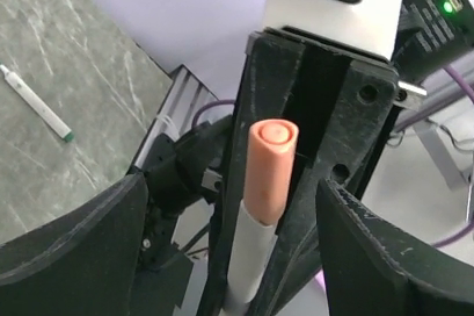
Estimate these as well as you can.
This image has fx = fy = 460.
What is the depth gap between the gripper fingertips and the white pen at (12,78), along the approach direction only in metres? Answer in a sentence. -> The gripper's remaining advance to be level with the white pen at (12,78) is 0.265 meters.
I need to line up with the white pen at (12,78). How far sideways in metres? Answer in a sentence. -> Laterally, the white pen at (12,78) lies away from the gripper tips by 0.249 meters to the left.
